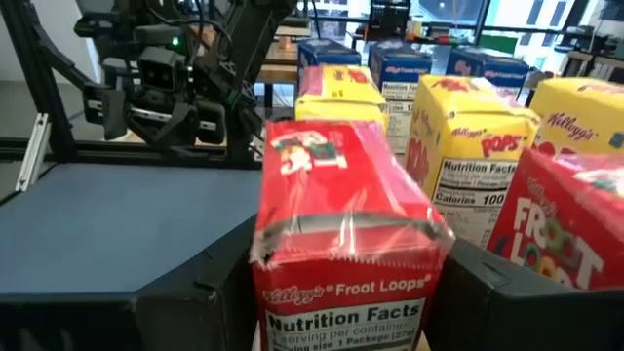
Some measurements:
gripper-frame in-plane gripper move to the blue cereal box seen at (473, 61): right 5 inches / up 2 inches
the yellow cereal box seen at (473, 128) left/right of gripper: right
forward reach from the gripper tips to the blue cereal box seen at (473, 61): 8 inches
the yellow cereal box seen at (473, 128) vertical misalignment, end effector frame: up 1 inch
